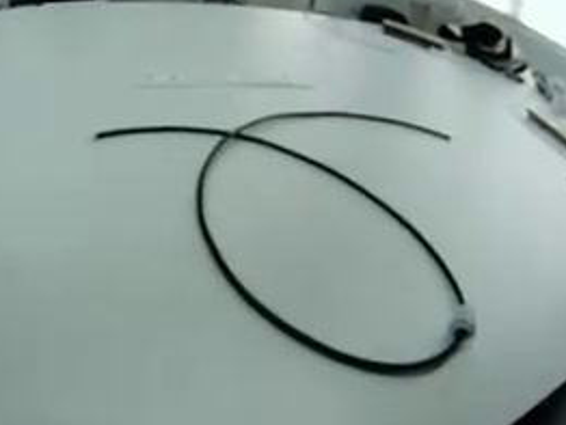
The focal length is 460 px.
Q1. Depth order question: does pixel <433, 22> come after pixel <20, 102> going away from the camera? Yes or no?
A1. yes

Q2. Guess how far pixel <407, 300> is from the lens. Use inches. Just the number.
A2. 14.6

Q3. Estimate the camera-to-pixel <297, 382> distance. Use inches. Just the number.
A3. 11.1

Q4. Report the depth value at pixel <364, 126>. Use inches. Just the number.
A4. 25.6

